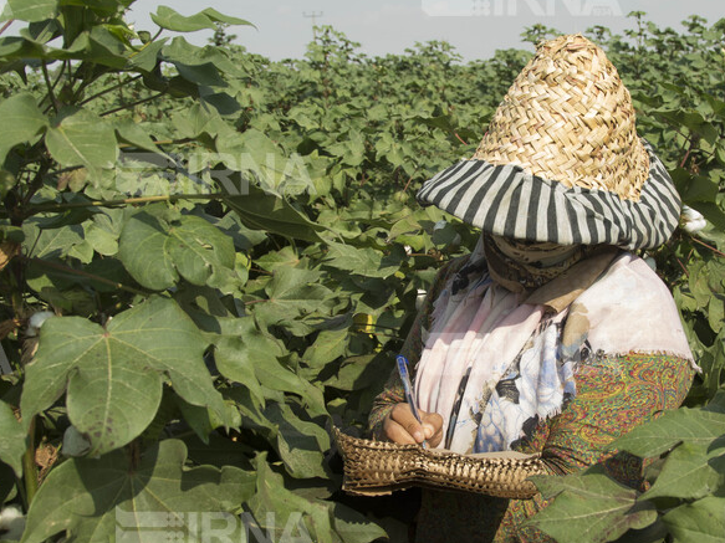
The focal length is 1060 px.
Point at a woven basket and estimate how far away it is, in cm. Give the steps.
Location: (434, 470)
Opposite edges: (345, 461), (544, 471)
Size in the image = sqrt((544 - 345)^2 + (471 - 461)^2) = 199 px
Real size ≈ 29.0 cm
Depth = focal length * real size / size in the image = 1060 * 29.0 / 199 = 154.5 cm
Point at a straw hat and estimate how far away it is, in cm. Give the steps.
Location: (562, 159)
Opposite edges: (432, 178), (668, 172)
Size in the image = sqrt((668 - 432)^2 + (178 - 172)^2) = 236 px
Real size ≈ 38.3 cm
Depth = focal length * real size / size in the image = 1060 * 38.3 / 236 = 172.0 cm
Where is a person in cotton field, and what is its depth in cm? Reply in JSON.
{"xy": [540, 307], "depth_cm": 174.7}
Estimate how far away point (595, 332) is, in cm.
166.9
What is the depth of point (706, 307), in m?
2.204
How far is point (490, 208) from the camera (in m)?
1.648
